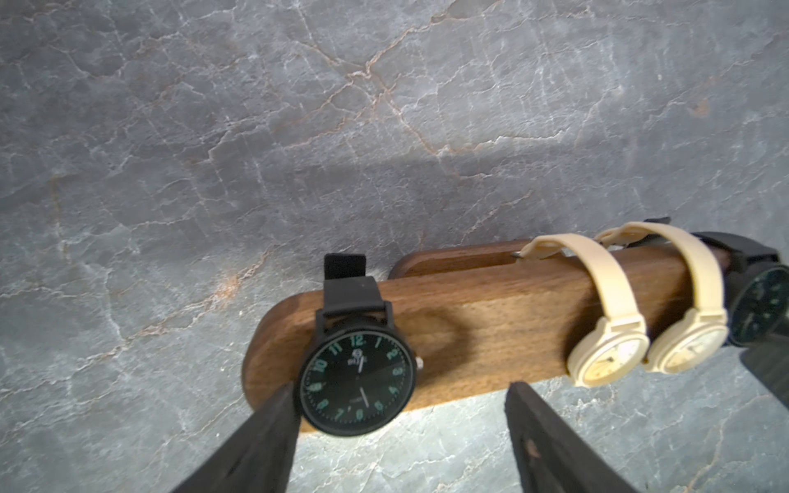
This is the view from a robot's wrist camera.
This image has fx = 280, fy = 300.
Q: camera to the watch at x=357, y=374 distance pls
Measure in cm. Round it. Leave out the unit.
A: 9
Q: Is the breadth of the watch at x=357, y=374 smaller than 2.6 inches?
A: Yes.
